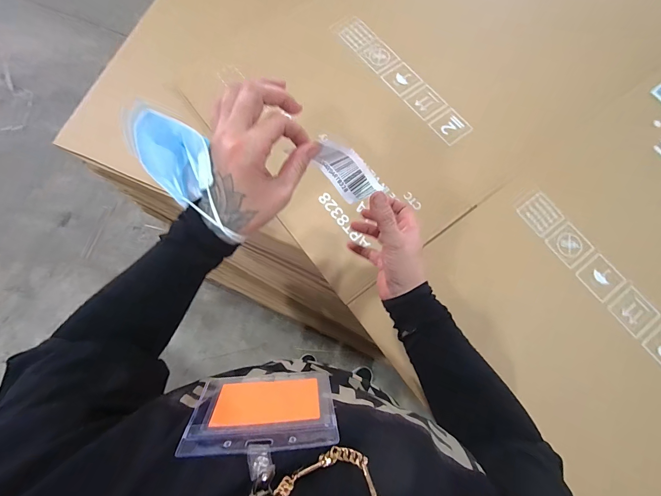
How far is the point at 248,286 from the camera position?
138.8 cm

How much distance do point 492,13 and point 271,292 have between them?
3.659 feet

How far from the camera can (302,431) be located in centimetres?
21.7

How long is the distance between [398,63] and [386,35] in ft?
0.38

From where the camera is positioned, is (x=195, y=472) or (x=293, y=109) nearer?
(x=195, y=472)

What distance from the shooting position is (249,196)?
0.926 ft

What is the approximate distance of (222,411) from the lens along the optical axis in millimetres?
236

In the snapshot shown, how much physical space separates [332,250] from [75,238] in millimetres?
1778

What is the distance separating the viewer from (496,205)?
59.1 cm

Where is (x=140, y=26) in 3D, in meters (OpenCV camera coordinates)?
(-0.435, -0.506, 0.791)

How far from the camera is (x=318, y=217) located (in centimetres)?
60.1

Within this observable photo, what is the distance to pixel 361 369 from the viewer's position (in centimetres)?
136.3

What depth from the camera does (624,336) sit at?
0.53 m

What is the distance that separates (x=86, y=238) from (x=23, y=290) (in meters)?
0.38

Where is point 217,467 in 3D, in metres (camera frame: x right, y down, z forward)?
(-0.067, 0.130, 0.190)

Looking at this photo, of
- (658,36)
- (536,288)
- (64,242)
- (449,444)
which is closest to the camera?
(449,444)

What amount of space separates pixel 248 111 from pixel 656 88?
853 millimetres

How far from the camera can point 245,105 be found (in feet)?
0.89

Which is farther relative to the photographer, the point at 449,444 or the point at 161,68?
the point at 161,68

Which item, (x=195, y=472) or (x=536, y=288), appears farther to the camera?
(x=536, y=288)

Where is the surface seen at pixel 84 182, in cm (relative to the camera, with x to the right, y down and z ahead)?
(-127.1, -33.0, 174.4)

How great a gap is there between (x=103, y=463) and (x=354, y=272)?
0.43m

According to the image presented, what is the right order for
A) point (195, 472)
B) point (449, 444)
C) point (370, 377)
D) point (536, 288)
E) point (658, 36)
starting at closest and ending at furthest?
point (195, 472) < point (449, 444) < point (536, 288) < point (658, 36) < point (370, 377)
